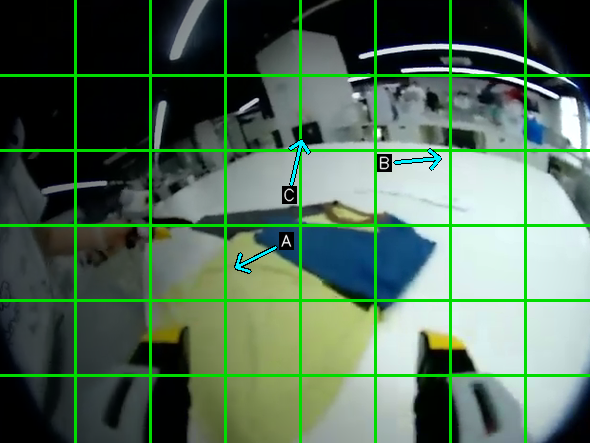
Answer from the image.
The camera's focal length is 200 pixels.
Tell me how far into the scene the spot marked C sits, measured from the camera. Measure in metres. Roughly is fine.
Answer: 2.64
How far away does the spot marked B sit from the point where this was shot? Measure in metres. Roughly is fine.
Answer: 0.58
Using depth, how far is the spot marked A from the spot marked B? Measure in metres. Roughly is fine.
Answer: 0.76
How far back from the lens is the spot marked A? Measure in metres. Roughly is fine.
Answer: 0.34
